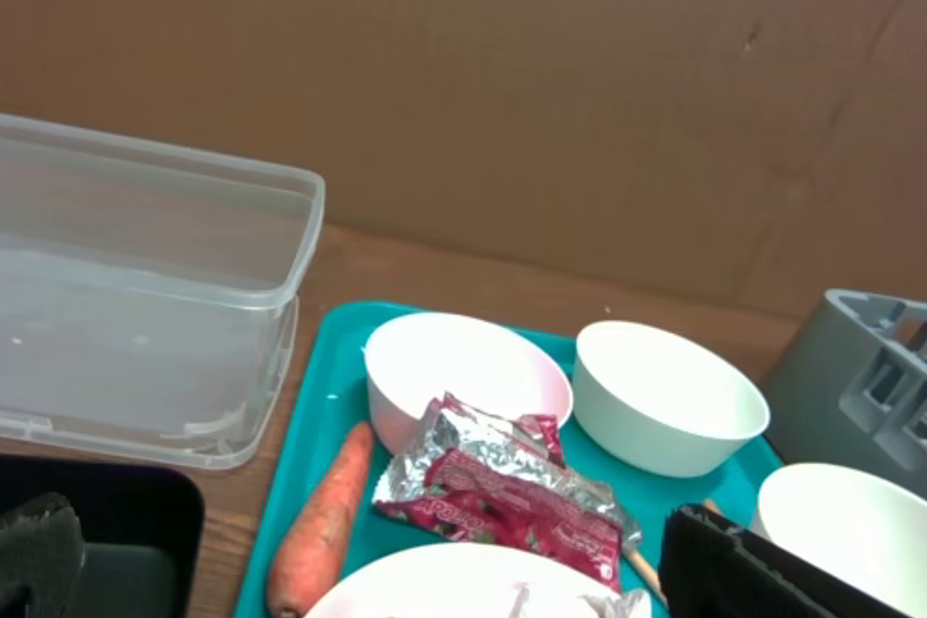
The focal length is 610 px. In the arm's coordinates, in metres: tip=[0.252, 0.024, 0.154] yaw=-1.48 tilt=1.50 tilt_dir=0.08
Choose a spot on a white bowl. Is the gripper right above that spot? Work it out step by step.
White bowl: at (662, 387)
Spot straight below the gripper: below the picture
Error right in the picture ≈ 0.232 m
Error up in the picture ≈ 0.275 m
Picture right, in the arm's axes = (cos(yaw), sin(yaw)) = (cos(-1.48), sin(-1.48)) = (0.091, -0.996)
Picture up, in the arm's axes = (-sin(yaw), cos(yaw)) = (0.996, 0.091)
Move = error right * picture right + error up * picture up = 0.232 * (0.091, -0.996) + 0.275 * (0.996, 0.091) = (0.295, -0.206) m
Target = tip + move = (0.252, 0.024) + (0.295, -0.206) = (0.547, -0.182) m
Length of the move = sqrt(0.295^2 + (-0.206)^2) = 0.360 m
Lined up (within 0.02 m)? 0.360 >= 0.02, so no
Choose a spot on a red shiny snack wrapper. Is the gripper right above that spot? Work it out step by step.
Red shiny snack wrapper: at (477, 483)
Spot straight below the gripper: below the picture
Error right in the picture ≈ 0.071 m
Error up in the picture ≈ 0.131 m
Picture right, in the arm's axes = (cos(yaw), sin(yaw)) = (cos(-1.48), sin(-1.48)) = (0.091, -0.996)
Picture up, in the arm's axes = (-sin(yaw), cos(yaw)) = (0.996, 0.091)
Move = error right * picture right + error up * picture up = 0.071 * (0.091, -0.996) + 0.131 * (0.996, 0.091) = (0.137, -0.059) m
Target = tip + move = (0.252, 0.024) + (0.137, -0.059) = (0.389, -0.035) m
Length of the move = sqrt(0.137^2 + (-0.059)^2) = 0.149 m
Lined up (within 0.02 m)? 0.149 >= 0.02, so no
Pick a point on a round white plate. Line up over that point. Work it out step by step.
Round white plate: at (443, 586)
Spot straight below the gripper: below the picture
Error right in the picture ≈ 0.061 m
Error up in the picture ≈ 0.101 m
Picture right, in the arm's axes = (cos(yaw), sin(yaw)) = (cos(-1.48), sin(-1.48)) = (0.091, -0.996)
Picture up, in the arm's axes = (-sin(yaw), cos(yaw)) = (0.996, 0.091)
Move = error right * picture right + error up * picture up = 0.061 * (0.091, -0.996) + 0.101 * (0.996, 0.091) = (0.106, -0.052) m
Target = tip + move = (0.252, 0.024) + (0.106, -0.052) = (0.358, -0.028) m
Length of the move = sqrt(0.106^2 + (-0.052)^2) = 0.118 m
Lined up before moving (within 0.02 m)? 0.118 >= 0.02, so no
